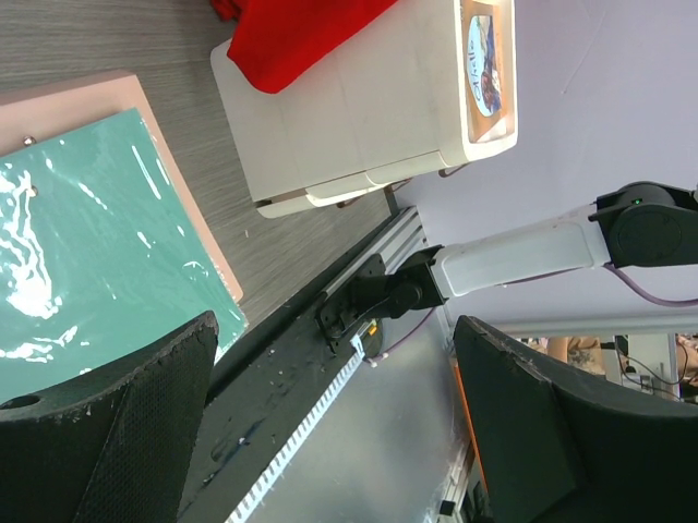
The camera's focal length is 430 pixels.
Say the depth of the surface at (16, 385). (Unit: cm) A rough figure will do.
approximately 28 cm
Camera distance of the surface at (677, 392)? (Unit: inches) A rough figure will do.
approximately 35 in
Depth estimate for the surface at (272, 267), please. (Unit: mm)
approximately 512 mm
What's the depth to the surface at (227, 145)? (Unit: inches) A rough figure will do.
approximately 19 in
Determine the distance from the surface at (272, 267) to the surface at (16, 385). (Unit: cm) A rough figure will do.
approximately 28 cm
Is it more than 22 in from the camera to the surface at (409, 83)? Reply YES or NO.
NO
